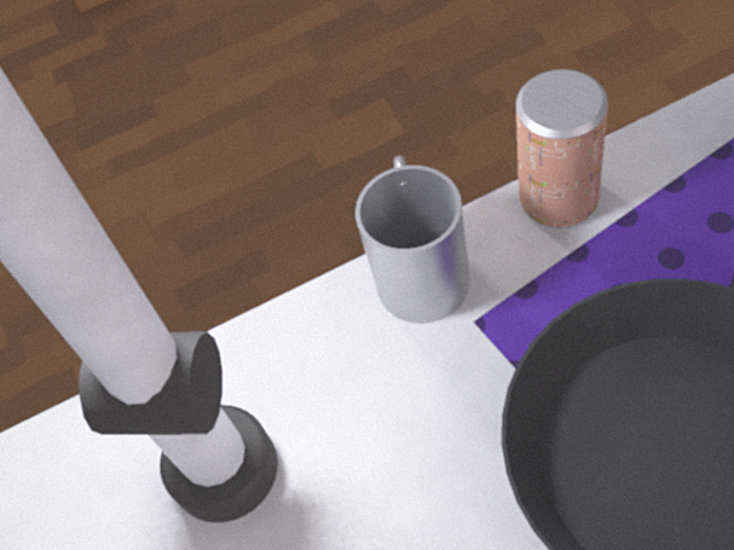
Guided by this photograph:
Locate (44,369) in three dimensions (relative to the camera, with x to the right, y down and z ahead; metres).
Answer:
(-0.639, 0.187, 1.907)

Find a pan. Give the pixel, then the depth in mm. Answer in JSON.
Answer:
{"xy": [693, 418], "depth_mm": 666}

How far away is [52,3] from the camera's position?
8.161 ft

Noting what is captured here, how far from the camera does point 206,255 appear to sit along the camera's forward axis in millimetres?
1990

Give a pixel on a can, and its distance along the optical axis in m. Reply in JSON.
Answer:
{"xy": [560, 146], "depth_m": 0.680}

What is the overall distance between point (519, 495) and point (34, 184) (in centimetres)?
36.9

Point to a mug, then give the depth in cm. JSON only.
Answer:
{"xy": [411, 223], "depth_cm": 75.5}

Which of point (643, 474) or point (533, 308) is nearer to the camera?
point (643, 474)

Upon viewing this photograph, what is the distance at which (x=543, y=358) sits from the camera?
678 millimetres

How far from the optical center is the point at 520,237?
0.773 meters

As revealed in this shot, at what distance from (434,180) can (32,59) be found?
195.8cm

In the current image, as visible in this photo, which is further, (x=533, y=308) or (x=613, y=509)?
(x=533, y=308)

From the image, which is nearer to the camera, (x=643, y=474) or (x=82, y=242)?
(x=82, y=242)

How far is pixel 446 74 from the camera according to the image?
7.058 feet

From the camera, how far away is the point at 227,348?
2.499 feet

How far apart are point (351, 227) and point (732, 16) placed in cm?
99.4

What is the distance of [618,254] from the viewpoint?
750mm

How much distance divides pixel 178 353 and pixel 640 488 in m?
0.328

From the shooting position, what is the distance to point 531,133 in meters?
0.683

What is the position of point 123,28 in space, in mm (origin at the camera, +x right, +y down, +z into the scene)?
(-606, -616, 2396)
